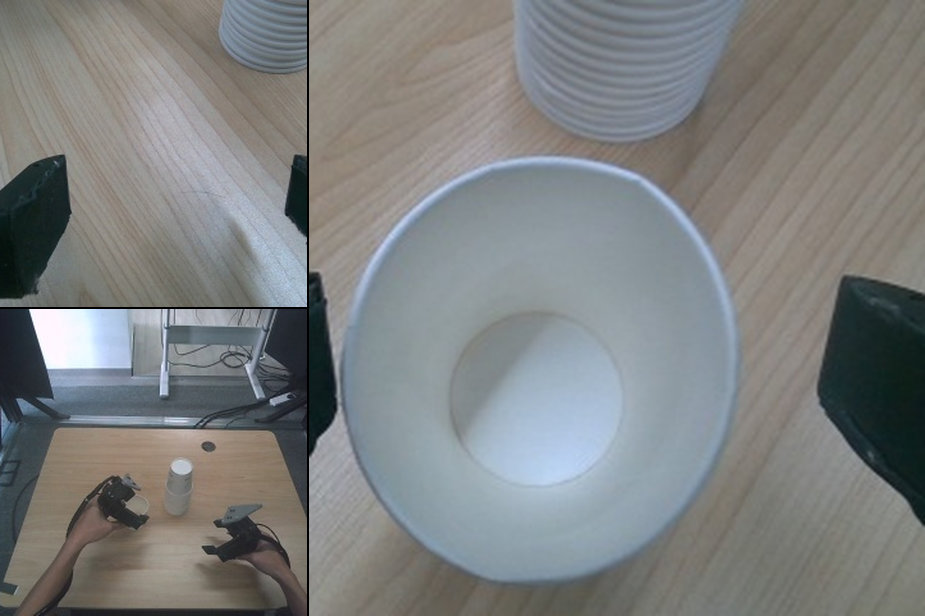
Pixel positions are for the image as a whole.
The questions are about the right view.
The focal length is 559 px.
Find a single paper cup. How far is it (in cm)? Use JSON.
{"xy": [538, 386], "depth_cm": 17.5}
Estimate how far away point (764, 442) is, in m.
0.172
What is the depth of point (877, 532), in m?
0.165
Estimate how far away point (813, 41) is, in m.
0.213
